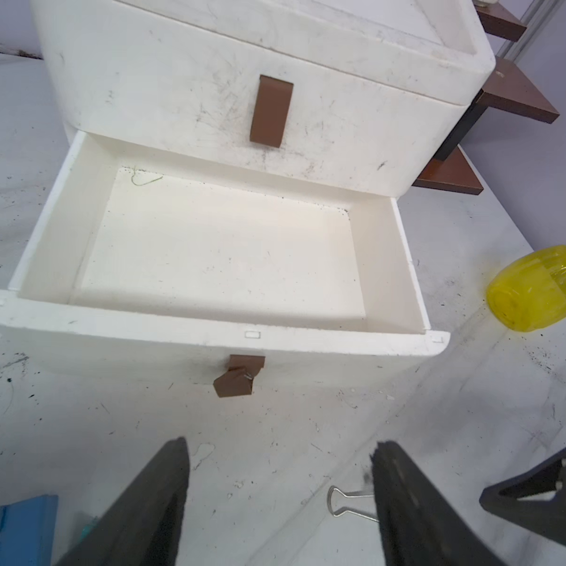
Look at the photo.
If this photo were printed mirror-reversed across a two-page spread, which page would the pulled-out white plastic drawer at column 187, row 260 be on, right or left? -> right
Cropping away the half of the image without the part of the pulled-out white plastic drawer at column 187, row 260, which half would be kept, left or right? -> left
